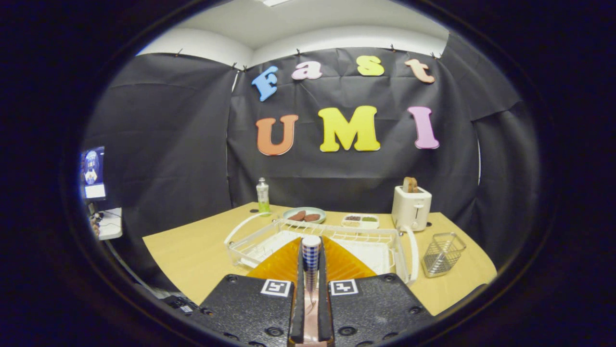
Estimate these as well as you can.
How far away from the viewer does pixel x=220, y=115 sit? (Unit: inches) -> 33.9
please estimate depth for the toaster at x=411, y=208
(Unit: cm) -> 45.8
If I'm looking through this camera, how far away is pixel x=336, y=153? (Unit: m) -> 0.861
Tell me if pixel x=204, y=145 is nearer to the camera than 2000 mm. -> yes
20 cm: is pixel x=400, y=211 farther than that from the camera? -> yes
